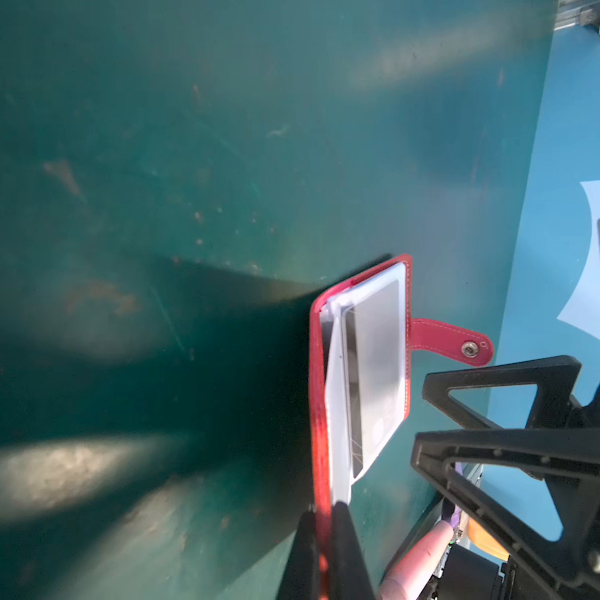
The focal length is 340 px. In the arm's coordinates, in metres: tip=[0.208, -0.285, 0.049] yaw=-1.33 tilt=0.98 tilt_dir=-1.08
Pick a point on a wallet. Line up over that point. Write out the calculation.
Wallet: at (364, 329)
Where the gripper would land: (237, 455)
Error right in the picture ≈ 0.065 m
Error up in the picture ≈ 0.026 m
Picture right, in the arm's axes = (cos(yaw), sin(yaw)) = (cos(-1.33), sin(-1.33)) = (0.238, -0.971)
Picture up, in the arm's axes = (-sin(yaw), cos(yaw)) = (0.971, 0.238)
Move = error right × picture right + error up × picture up = 0.065 × (0.238, -0.971) + 0.026 × (0.971, 0.238) = (0.041, -0.057) m
Goal = tip + move = (0.208, -0.285) + (0.041, -0.057) = (0.249, -0.342) m
Distance to move = √(0.041² + (-0.057)²) = 0.070 m
Already lined up (within 0.02 m)? 0.070 ≥ 0.02, so no
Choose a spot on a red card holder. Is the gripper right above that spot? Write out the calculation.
Red card holder: at (432, 336)
Where the gripper would land: (237, 455)
Error right in the picture ≈ 0.123 m
Error up in the picture ≈ 0.009 m
Picture right, in the arm's axes = (cos(yaw), sin(yaw)) = (cos(-1.33), sin(-1.33)) = (0.238, -0.971)
Picture up, in the arm's axes = (-sin(yaw), cos(yaw)) = (0.971, 0.238)
Move = error right × picture right + error up × picture up = 0.123 × (0.238, -0.971) + 0.009 × (0.971, 0.238) = (0.038, -0.117) m
Goal = tip + move = (0.208, -0.285) + (0.038, -0.117) = (0.246, -0.402) m
Distance to move = √(0.038² + (-0.117)²) = 0.123 m
Lined up (within 0.02 m)? 0.123 ≥ 0.02, so no
